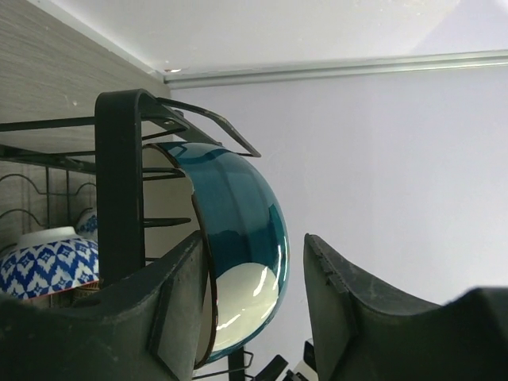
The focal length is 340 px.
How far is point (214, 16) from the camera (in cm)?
53.9
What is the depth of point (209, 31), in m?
0.599
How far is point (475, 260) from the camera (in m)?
0.850
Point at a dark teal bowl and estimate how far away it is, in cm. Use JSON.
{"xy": [242, 224], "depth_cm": 13.7}
